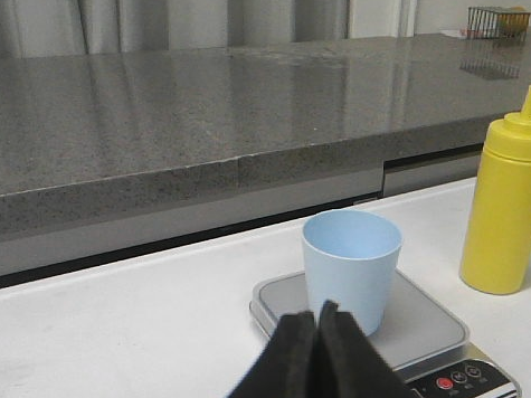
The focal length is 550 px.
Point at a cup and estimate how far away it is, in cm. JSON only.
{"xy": [350, 246], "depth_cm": 45.0}
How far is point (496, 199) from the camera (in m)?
0.525
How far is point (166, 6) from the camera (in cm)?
117.0
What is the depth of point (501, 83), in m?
0.963
